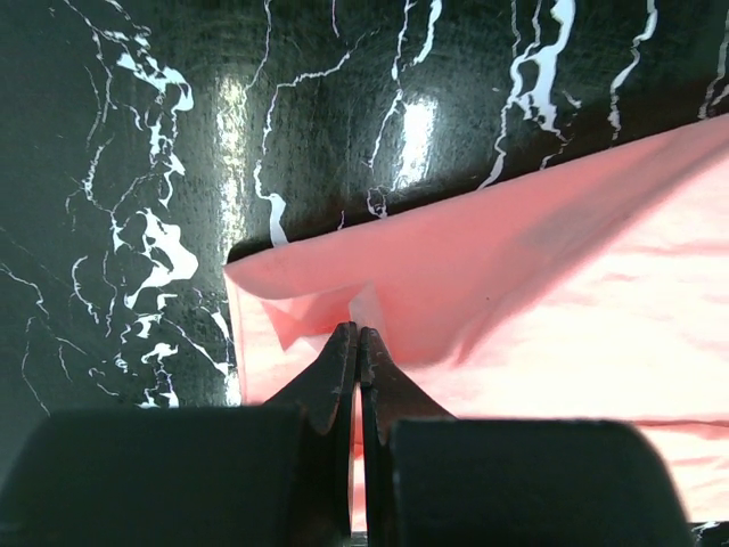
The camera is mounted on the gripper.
### Need the camera-distance difference: the point at (157, 386) minus the point at (465, 37). In centimetres, please.
Approx. 8.1 cm.

### Need the camera-distance difference: the point at (661, 60) minus the point at (579, 422). In centimetres, please.
Approx. 15.5 cm.

### Need the camera-distance difference: the point at (560, 345) minus the point at (270, 112). In centimetres, please.
Approx. 6.7 cm.

### what is distance of the point at (381, 229) to the camera
In centimetres, please.
Approx. 21.0 cm.

